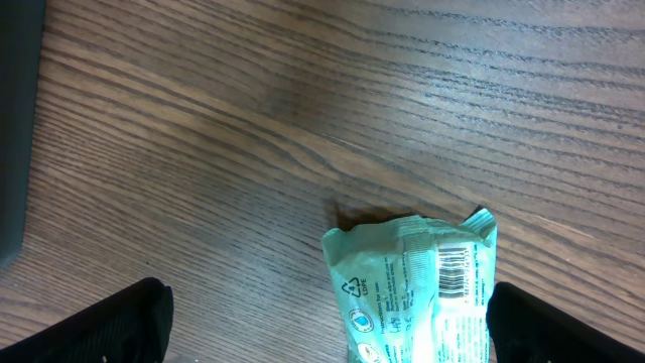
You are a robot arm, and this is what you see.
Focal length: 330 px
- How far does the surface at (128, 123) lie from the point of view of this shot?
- About 168 millimeters.
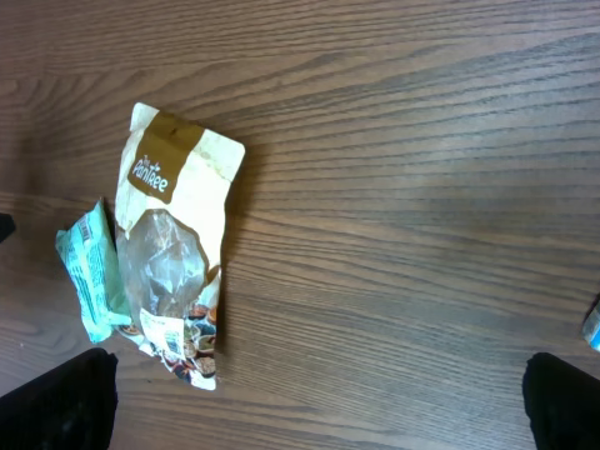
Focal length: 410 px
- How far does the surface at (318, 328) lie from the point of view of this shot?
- About 329 millimeters.
